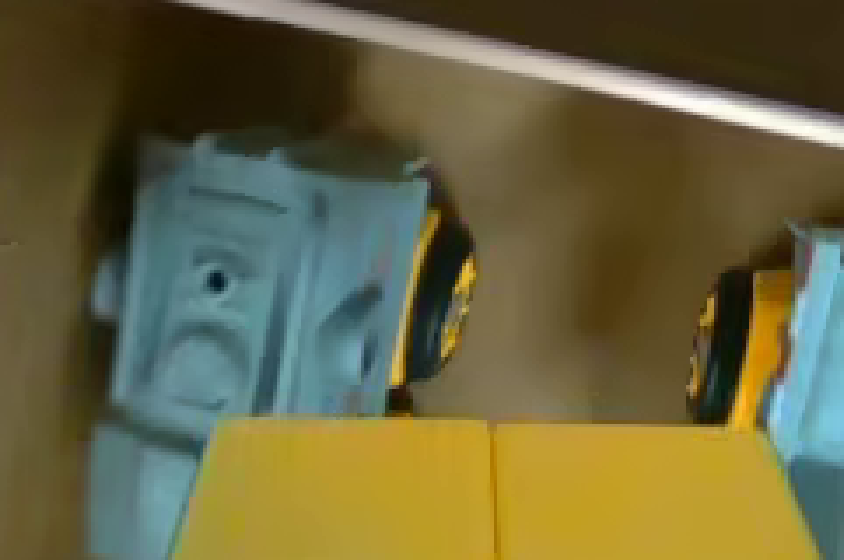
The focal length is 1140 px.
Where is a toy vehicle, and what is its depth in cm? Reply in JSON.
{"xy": [285, 292], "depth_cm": 18.4}
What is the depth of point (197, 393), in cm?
18.5
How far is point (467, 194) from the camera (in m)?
0.25
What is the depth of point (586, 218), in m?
0.24
